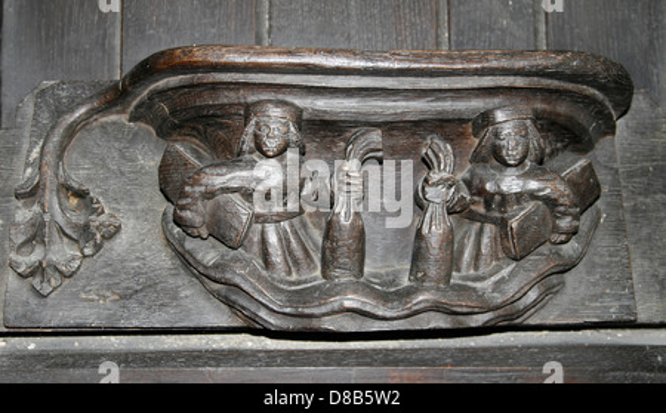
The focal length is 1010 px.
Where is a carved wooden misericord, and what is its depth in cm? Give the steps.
Location: (344, 184)
Endpoints: (19, 197), (610, 175)
Size in the image = √((610 - 19)² + (197 - 175)²) = 591 px
Actual size ≈ 46.8 cm
Distance = focal length × actual size / size in the image = 1010 × 46.8 / 591 = 80.0 cm
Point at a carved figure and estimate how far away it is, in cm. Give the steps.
Location: (247, 193)
Endpoints: (188, 138), (298, 276)
Size in the image = √((298 - 188)² + (276 - 138)²) = 176 px
Actual size ≈ 13.8 cm
Distance = focal length × actual size / size in the image = 1010 × 13.8 / 176 = 79.2 cm
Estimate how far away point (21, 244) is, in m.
0.819
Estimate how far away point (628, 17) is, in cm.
89.1
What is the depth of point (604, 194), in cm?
85.3
